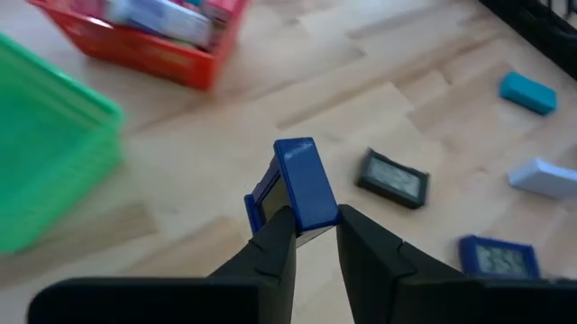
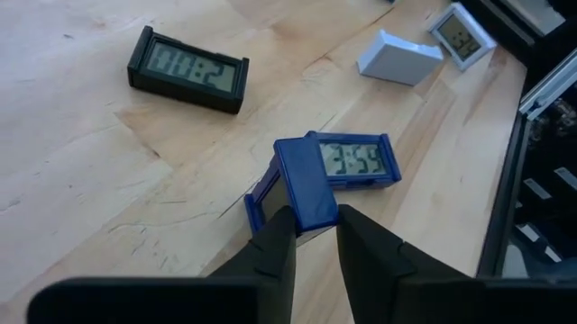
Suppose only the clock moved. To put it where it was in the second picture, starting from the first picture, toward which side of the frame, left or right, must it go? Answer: left
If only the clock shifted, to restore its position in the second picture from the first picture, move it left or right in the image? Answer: left
